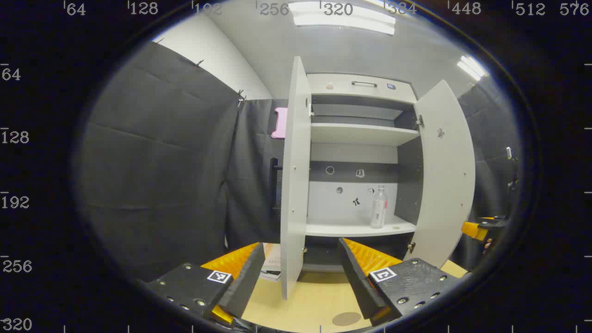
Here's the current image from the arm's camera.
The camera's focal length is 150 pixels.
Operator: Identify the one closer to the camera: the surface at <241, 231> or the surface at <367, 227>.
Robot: It's the surface at <367, 227>.
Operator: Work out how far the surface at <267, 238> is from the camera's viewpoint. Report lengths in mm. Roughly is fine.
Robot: About 1055 millimeters.
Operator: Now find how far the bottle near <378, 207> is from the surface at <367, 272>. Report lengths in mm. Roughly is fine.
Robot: Approximately 532 millimeters.
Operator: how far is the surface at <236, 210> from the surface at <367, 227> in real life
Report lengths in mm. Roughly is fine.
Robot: Around 945 millimeters.
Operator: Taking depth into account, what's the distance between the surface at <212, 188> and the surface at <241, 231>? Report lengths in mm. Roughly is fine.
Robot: My estimate is 462 millimeters.
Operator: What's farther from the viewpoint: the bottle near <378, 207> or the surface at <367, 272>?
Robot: I'd go with the bottle near <378, 207>.
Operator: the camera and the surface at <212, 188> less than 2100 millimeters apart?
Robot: yes
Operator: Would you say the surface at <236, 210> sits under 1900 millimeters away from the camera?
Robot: yes
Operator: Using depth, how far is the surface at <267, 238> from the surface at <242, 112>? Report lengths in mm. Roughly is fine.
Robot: About 1241 millimeters, straight-line.
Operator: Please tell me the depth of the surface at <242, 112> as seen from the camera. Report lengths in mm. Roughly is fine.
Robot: Roughly 1174 millimeters from the viewpoint.
